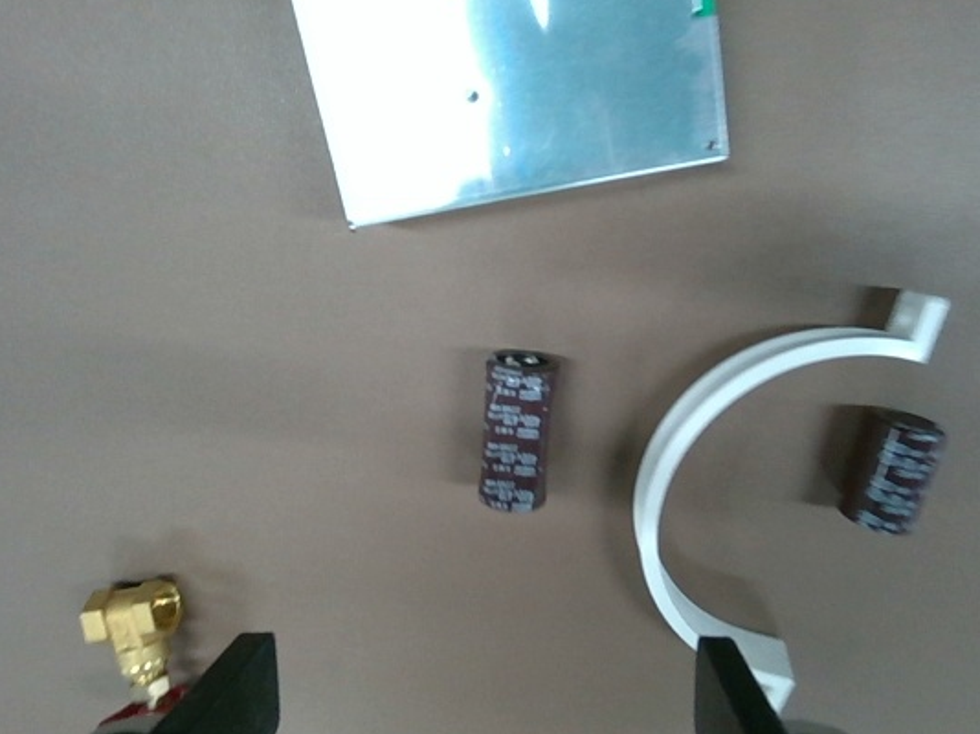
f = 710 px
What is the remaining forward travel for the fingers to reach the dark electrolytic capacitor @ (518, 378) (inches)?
4.5 inches
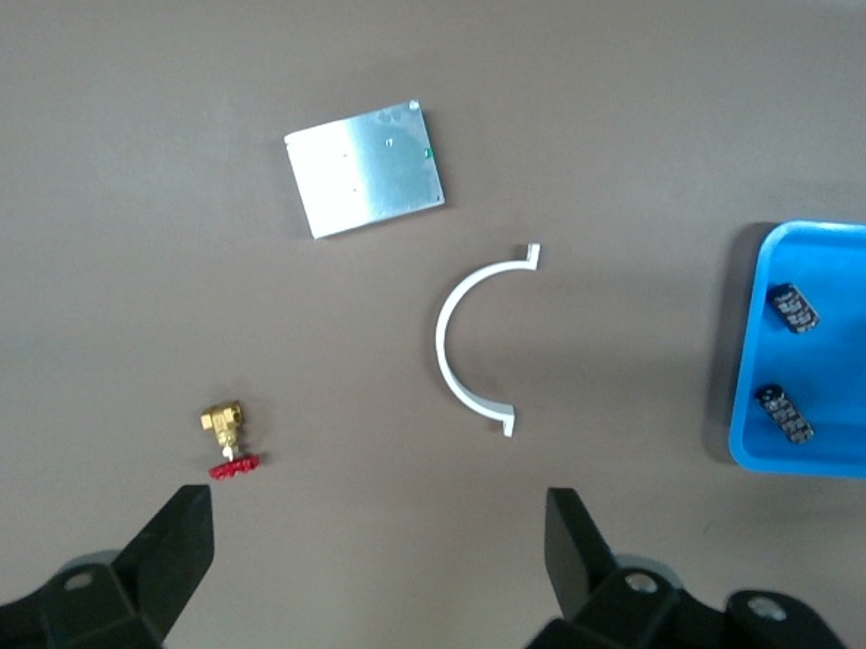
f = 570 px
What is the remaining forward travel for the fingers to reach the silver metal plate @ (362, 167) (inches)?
15.2 inches
